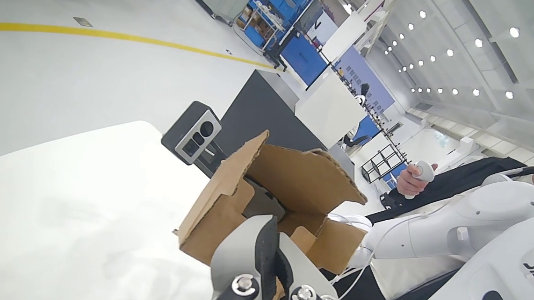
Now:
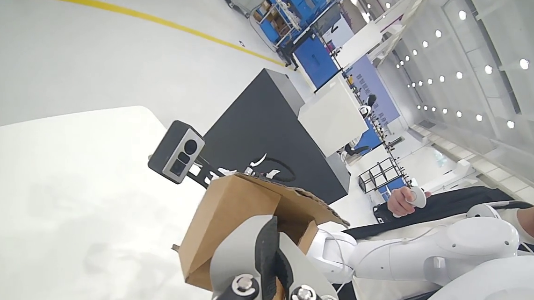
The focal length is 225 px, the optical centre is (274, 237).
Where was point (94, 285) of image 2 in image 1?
[114, 296]
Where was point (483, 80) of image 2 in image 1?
[474, 54]
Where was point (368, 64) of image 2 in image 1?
[356, 54]
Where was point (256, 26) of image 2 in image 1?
[240, 33]
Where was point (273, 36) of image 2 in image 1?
[258, 40]
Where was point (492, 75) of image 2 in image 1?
[483, 48]
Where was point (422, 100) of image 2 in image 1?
[415, 83]
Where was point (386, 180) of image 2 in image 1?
[390, 167]
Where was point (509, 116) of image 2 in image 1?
[507, 87]
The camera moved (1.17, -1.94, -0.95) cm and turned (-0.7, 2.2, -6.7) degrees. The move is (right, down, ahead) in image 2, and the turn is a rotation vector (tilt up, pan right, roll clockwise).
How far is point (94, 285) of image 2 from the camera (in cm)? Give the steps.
In image 1: (114, 296)
Lens distortion: too large to triangulate
Depth ≈ 39.8 cm
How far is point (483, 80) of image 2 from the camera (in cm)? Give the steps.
In image 1: (474, 54)
Lens distortion: too large to triangulate
Depth ≈ 470.2 cm
